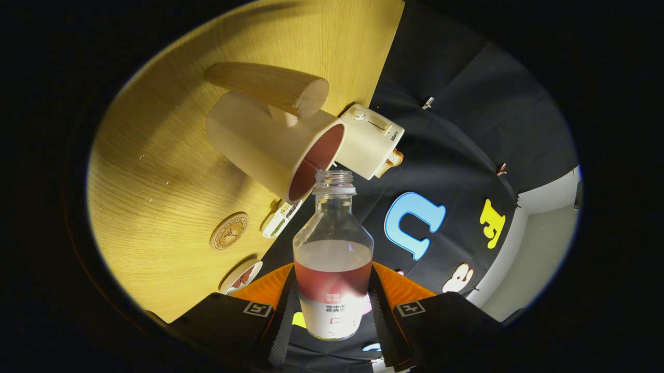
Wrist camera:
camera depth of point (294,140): 0.097 m
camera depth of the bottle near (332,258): 0.101 m
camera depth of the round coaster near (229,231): 0.217 m
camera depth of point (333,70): 0.240 m
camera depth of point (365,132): 0.387 m
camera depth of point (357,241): 0.109 m
